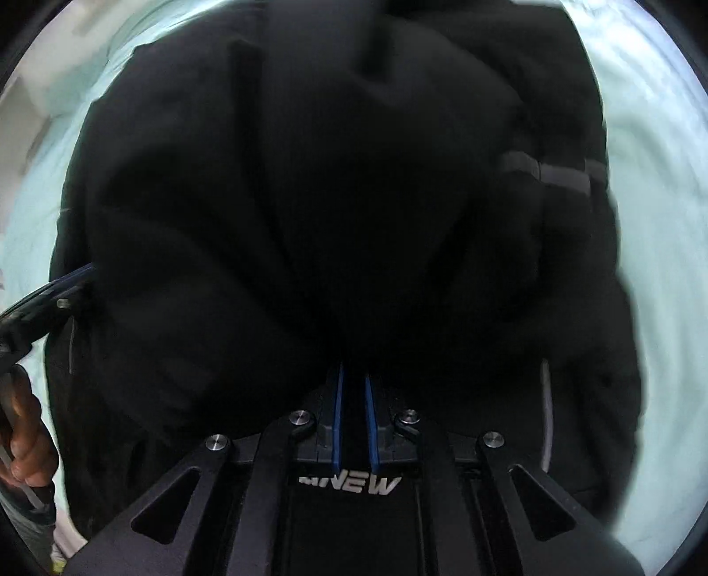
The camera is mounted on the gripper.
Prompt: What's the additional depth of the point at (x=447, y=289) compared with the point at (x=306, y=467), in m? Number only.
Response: 0.044

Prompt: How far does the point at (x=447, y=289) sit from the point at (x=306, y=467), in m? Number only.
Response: 0.089

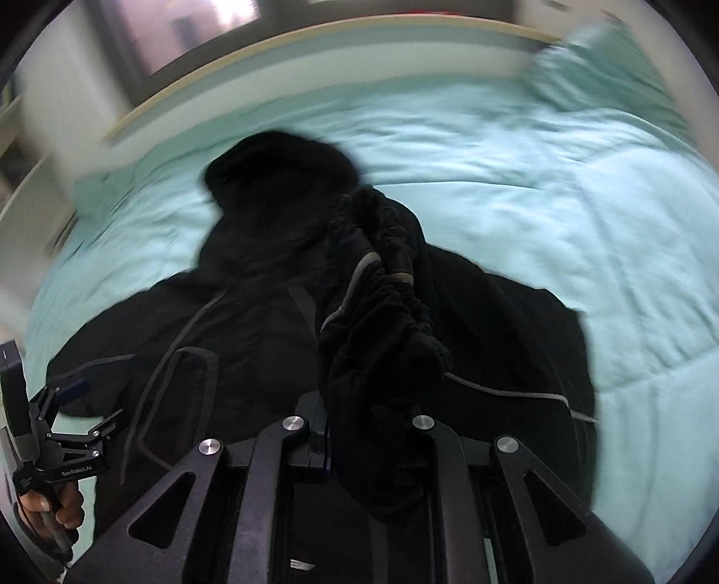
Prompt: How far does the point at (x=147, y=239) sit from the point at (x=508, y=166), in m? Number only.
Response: 0.735

